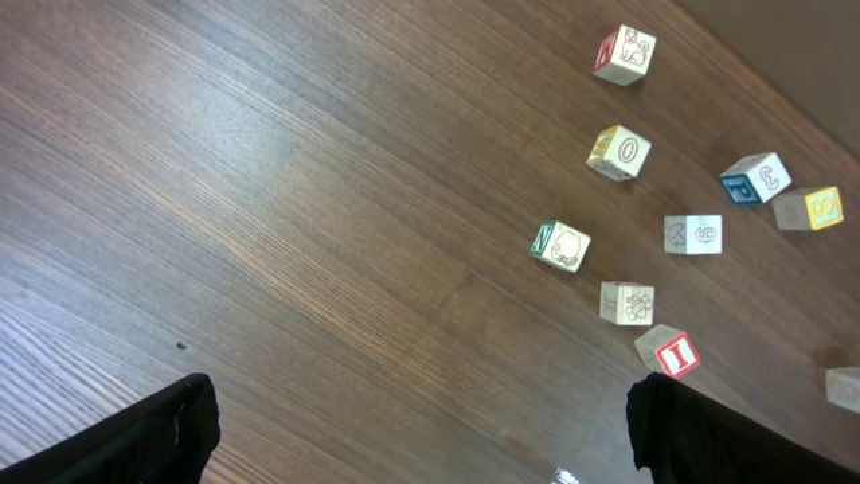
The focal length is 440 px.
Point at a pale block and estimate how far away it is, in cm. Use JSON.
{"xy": [691, 230], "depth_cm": 34.0}
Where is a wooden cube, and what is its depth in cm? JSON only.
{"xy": [628, 46], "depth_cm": 32.9}
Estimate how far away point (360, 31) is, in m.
0.337
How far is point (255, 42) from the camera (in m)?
0.328
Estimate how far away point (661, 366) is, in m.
0.343
